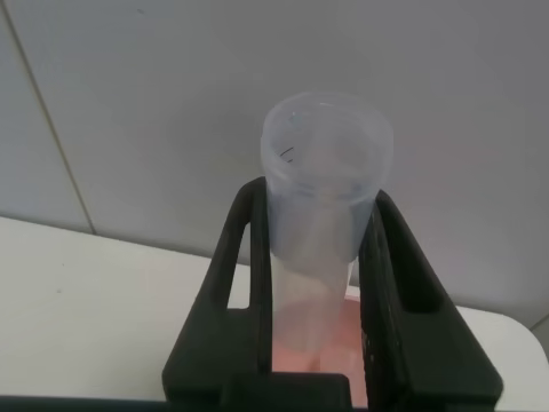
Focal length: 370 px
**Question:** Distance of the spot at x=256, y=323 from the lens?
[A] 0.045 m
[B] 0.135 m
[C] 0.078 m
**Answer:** [C]

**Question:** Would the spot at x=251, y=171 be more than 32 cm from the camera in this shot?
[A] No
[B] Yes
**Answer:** [A]

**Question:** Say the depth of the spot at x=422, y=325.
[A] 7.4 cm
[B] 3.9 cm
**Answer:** [A]

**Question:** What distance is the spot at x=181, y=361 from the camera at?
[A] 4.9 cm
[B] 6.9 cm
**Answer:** [B]

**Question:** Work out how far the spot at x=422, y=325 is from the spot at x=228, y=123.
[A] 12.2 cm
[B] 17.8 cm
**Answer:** [B]

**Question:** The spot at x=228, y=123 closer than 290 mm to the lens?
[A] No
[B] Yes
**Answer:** [B]

